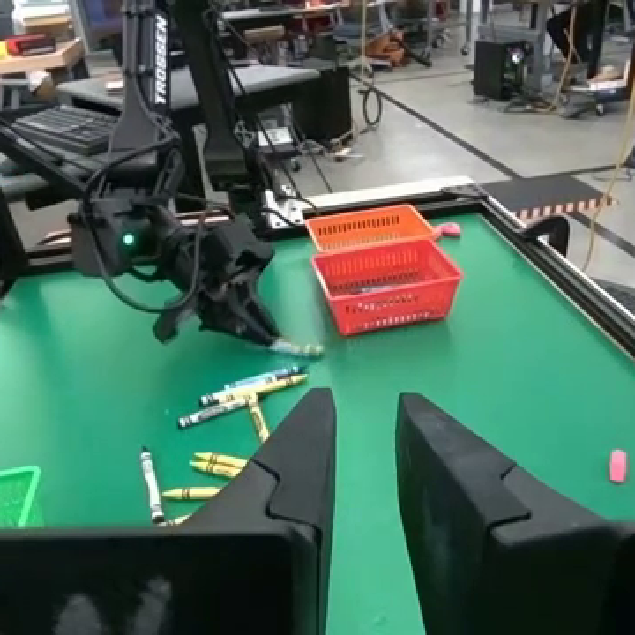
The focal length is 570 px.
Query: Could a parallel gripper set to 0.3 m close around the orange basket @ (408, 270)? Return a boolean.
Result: true
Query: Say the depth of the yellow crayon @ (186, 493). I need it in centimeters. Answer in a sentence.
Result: The distance between the lens and the yellow crayon @ (186, 493) is 46.0 cm.
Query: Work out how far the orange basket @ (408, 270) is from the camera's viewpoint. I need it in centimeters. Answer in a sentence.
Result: The camera sees the orange basket @ (408, 270) at a depth of 73.4 cm.
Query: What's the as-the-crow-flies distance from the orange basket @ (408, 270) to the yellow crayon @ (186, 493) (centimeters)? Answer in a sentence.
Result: The segment joining the orange basket @ (408, 270) and the yellow crayon @ (186, 493) has a length of 40.5 cm.
